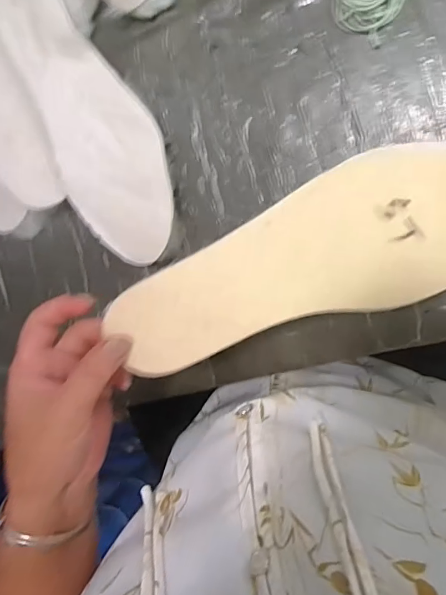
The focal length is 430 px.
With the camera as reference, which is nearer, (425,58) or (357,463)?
(357,463)

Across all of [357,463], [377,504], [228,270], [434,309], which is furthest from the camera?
[434,309]

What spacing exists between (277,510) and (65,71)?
1.233ft

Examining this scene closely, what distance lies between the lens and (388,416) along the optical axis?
1.042 feet

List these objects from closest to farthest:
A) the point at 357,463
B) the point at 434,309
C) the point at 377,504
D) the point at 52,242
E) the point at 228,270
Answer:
the point at 377,504, the point at 357,463, the point at 228,270, the point at 434,309, the point at 52,242

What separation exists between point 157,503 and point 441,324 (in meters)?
0.239

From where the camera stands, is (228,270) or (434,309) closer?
(228,270)

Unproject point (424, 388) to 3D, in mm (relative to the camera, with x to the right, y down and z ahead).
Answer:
(178, 80, 369)

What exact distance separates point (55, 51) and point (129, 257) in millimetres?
187

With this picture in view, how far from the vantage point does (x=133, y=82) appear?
1.236 ft

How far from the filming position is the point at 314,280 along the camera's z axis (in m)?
0.276

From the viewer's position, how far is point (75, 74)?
1.232 ft

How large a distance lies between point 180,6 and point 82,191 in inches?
7.00

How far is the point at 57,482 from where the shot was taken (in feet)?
0.997

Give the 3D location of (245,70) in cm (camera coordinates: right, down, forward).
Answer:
(1.9, -18.9, 34.7)

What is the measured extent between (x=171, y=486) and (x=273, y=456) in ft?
0.253

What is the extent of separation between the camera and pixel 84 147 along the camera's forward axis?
0.383 meters

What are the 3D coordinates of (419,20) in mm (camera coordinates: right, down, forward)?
(145, -206, 292)

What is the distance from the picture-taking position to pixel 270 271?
0.280 metres

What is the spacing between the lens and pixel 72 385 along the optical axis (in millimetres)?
293

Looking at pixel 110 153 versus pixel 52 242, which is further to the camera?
pixel 52 242

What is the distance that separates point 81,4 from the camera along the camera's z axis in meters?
0.370

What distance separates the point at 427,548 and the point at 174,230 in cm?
28.4
